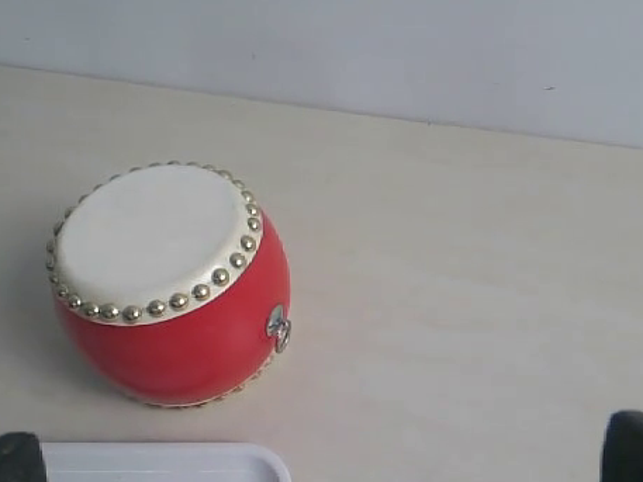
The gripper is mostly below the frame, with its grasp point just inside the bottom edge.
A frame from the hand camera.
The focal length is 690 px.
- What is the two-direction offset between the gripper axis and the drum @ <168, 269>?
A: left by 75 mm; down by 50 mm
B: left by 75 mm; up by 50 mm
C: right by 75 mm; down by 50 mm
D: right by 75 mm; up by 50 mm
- A
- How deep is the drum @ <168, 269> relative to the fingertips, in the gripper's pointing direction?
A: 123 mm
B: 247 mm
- B
